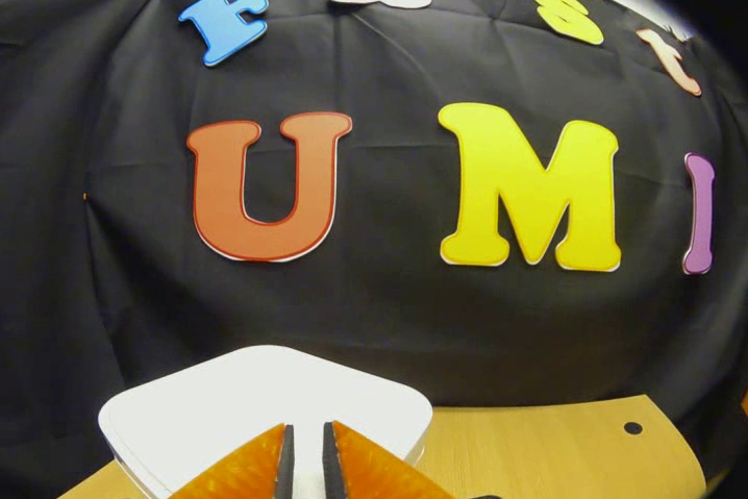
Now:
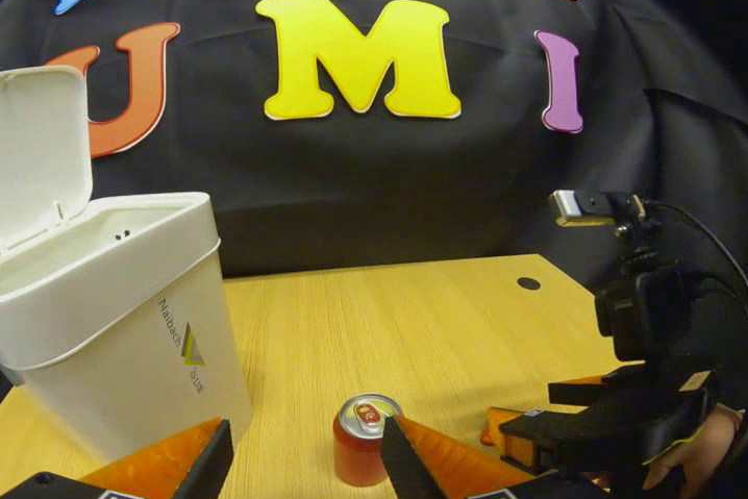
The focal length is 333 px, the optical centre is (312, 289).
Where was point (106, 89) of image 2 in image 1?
[268, 181]
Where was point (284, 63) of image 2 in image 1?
[466, 196]
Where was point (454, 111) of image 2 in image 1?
[614, 264]
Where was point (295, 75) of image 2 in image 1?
[475, 213]
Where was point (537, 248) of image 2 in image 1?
[646, 389]
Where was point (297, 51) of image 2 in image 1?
[480, 183]
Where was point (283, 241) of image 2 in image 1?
[427, 378]
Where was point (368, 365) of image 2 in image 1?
out of view
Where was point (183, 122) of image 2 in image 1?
[349, 239]
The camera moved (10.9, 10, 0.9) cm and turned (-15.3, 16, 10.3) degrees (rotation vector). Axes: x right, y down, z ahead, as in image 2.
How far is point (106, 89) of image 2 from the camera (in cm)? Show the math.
Same point in image 1: (268, 181)
Lens distortion: too large to triangulate
Depth ≈ 38.8 cm
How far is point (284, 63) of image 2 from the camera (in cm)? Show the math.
Same point in image 1: (466, 196)
Lens distortion: too large to triangulate
Depth ≈ 41.5 cm
